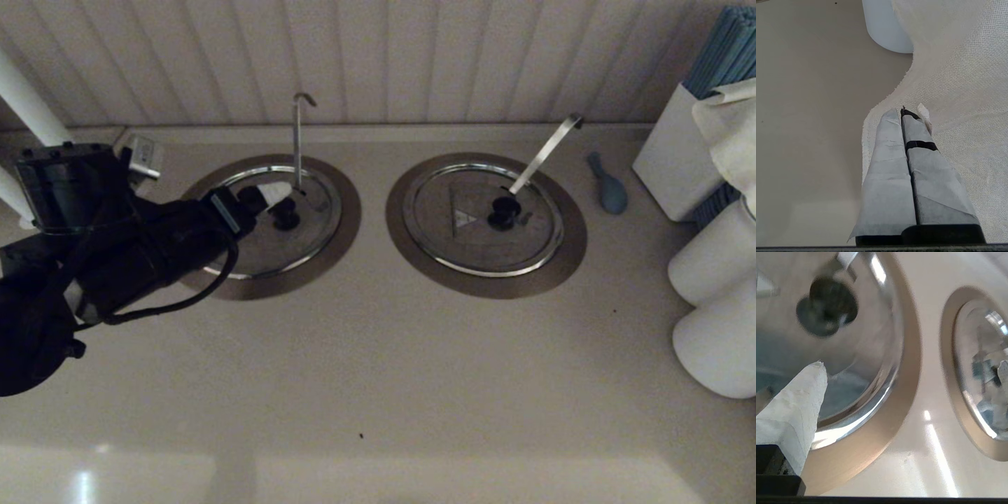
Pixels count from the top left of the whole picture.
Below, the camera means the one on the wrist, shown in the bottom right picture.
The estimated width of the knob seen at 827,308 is 45 millimetres.
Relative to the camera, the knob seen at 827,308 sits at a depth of 215 millimetres.
